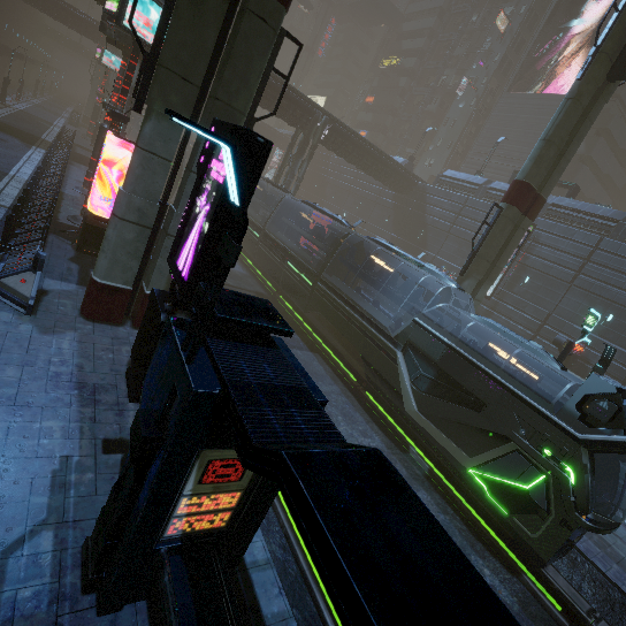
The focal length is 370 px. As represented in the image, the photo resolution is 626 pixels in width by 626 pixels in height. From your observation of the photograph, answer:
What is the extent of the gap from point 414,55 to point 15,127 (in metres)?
55.6

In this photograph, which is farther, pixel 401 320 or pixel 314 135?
pixel 314 135

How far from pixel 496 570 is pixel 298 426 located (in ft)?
33.1

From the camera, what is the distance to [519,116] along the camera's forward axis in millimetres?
43094

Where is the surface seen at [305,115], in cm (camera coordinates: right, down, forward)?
(-53, -1618, 3051)

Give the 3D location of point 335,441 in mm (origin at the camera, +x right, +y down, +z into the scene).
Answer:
(238, 1315, 3737)

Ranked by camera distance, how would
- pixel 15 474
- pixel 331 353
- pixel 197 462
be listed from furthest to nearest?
pixel 331 353, pixel 15 474, pixel 197 462

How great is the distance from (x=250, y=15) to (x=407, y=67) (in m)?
62.2

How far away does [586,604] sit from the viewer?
907 cm

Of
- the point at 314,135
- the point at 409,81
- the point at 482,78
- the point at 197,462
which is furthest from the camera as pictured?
the point at 409,81

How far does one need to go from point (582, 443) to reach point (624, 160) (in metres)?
51.7

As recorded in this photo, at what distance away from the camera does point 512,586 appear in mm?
9603

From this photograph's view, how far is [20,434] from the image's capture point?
6.36 m

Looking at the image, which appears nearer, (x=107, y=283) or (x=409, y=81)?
(x=107, y=283)

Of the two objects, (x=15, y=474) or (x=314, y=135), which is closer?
(x=15, y=474)

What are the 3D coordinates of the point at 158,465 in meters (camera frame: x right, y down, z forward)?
(-1.64, 1.63, 3.99)

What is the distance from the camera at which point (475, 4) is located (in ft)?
172

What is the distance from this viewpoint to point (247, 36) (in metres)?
8.80

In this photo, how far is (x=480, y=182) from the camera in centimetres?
3345

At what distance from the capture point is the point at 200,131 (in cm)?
309

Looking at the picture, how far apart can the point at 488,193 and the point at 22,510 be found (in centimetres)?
3606

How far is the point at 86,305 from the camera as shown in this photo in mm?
10095

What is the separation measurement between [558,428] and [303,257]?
1594cm
